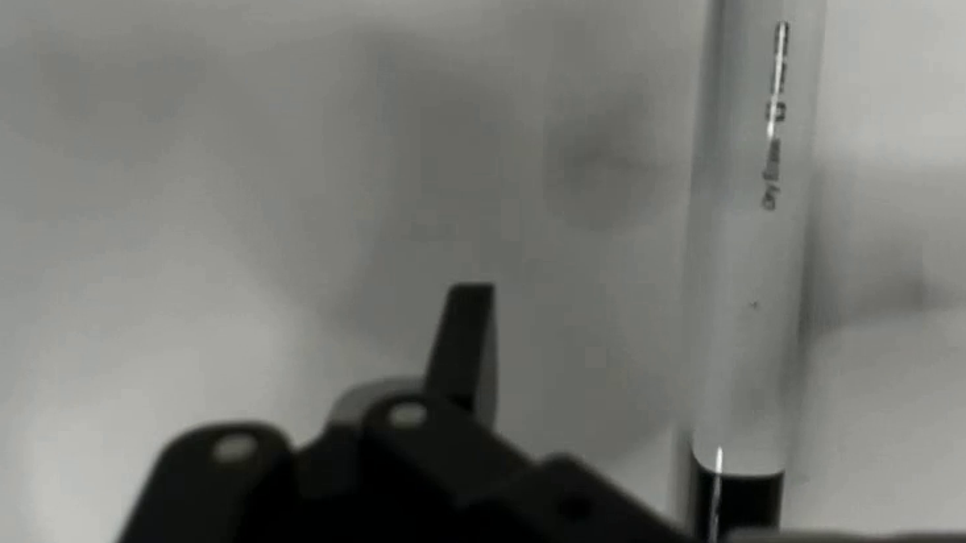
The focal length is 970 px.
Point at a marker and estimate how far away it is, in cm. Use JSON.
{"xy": [749, 207], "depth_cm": 17.0}
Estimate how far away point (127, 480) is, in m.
0.192
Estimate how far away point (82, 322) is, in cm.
18.3
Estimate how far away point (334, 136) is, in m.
0.175
